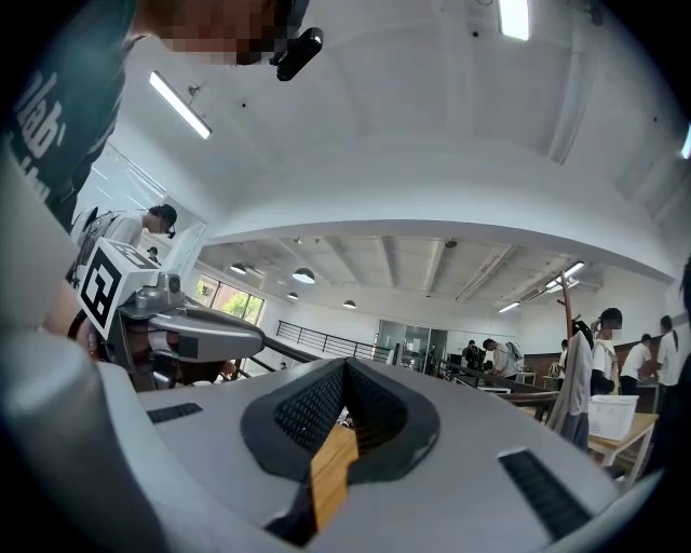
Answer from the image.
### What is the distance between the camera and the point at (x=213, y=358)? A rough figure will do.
As far as I can tell, the point at (x=213, y=358) is 0.1 metres from the camera.

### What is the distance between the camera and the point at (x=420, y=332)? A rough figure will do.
As far as I can tell, the point at (x=420, y=332) is 6.8 metres from the camera.

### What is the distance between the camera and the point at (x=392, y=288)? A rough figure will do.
As far as I can tell, the point at (x=392, y=288) is 7.2 metres from the camera.

